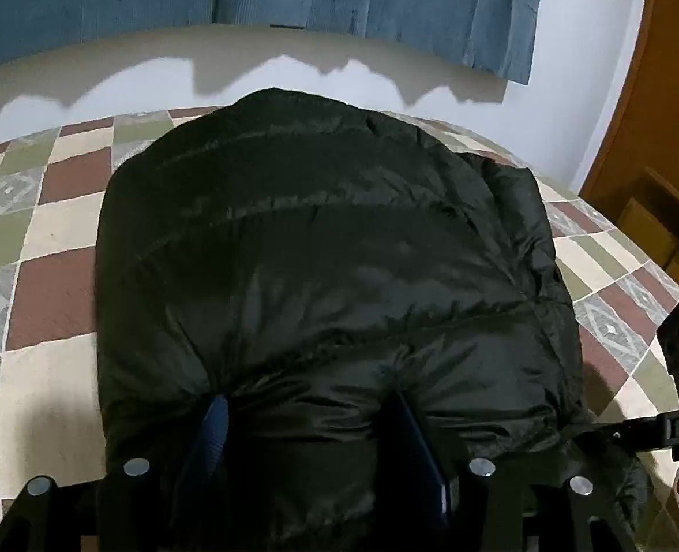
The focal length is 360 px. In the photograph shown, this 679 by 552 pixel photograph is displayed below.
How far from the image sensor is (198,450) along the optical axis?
0.07m

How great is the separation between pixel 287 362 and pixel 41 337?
187 mm

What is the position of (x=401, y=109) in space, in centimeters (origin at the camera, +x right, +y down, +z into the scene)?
(18.2, -47.3, 92.7)

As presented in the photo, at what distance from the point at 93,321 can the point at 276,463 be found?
0.574ft

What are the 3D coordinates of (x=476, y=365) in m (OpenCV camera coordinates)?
(0.052, 0.032, 0.123)

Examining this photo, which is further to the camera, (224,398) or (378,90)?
(378,90)

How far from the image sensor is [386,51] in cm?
78.5

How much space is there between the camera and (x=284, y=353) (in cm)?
11.3

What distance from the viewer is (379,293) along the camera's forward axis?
0.13 meters

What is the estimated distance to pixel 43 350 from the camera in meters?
0.16

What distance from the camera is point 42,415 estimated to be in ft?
0.44

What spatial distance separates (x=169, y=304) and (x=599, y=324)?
1.353 ft

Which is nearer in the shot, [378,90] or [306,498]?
[306,498]

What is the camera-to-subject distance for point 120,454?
9.1cm

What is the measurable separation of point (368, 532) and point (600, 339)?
349 mm

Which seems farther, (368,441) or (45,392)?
(45,392)

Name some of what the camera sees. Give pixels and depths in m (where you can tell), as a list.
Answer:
- black puffer jacket (324, 258): 0.131 m
- wooden door (676, 97)

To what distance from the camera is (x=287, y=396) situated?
0.10 meters
